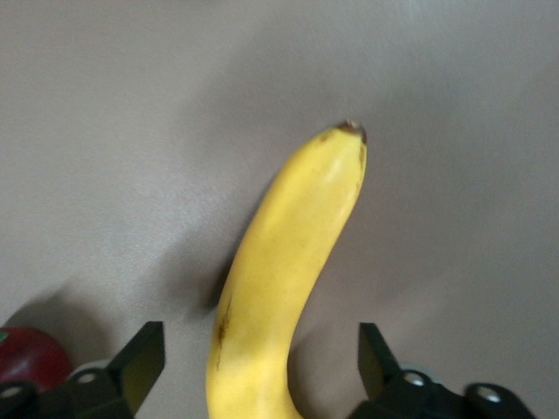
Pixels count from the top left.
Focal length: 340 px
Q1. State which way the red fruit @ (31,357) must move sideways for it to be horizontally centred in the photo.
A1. right

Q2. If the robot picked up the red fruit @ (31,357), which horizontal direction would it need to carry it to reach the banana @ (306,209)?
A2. right

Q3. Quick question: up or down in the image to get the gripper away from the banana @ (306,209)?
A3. down

